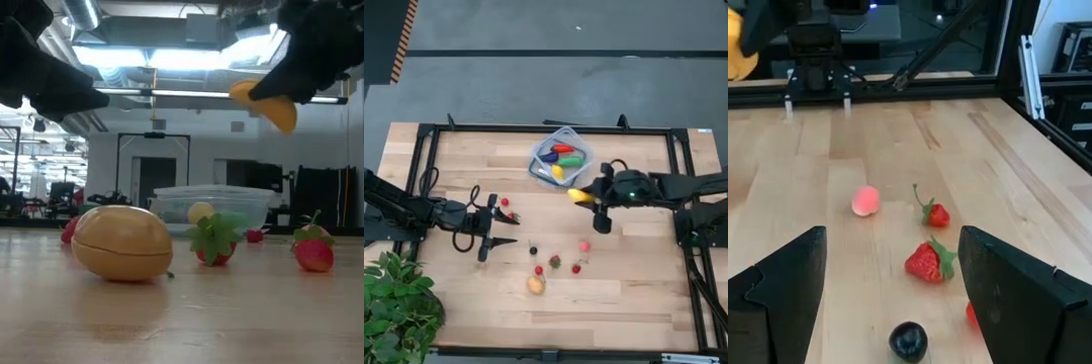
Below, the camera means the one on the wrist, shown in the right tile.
**Question:** Please check if the pink ball @ <867, 200>'s width goes beyond 0.05 m. (yes/no)
**Answer:** No.

**Question:** I want to know how far the pink ball @ <867, 200> is from the camera.
**Answer:** 0.340 m.

